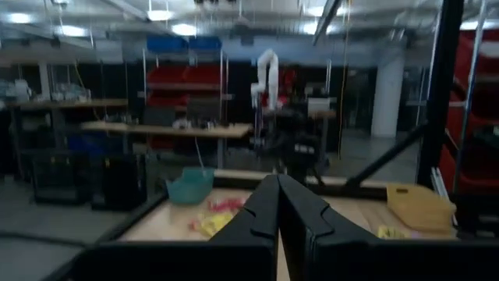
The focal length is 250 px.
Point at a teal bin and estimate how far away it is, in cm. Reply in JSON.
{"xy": [189, 190], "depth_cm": 65.8}
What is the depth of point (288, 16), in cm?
403.4
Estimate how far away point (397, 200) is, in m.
0.674
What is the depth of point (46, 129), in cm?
335.3
